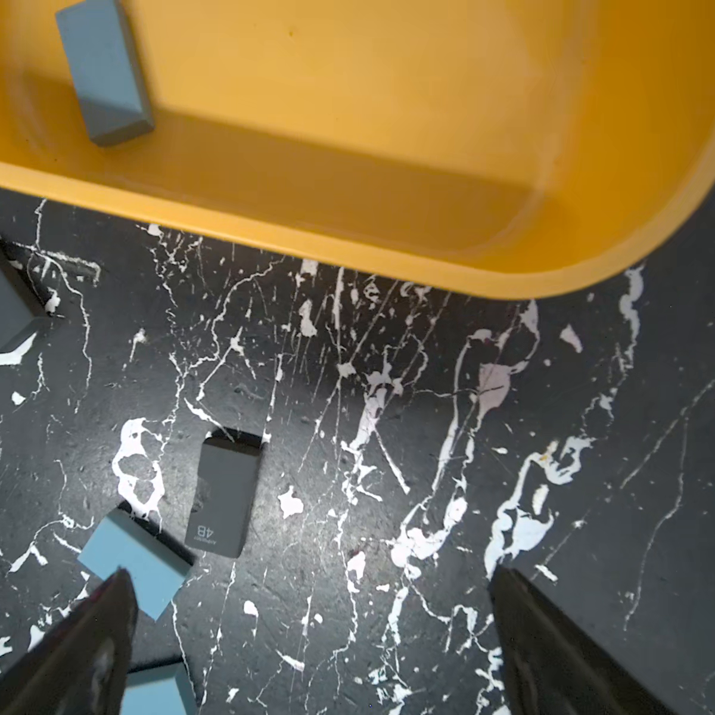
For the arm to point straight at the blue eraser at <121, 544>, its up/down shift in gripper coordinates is 2.2 inches down.
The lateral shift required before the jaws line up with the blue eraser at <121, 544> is 3.4 inches to the left.
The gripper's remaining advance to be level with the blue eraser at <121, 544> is 2.3 inches.
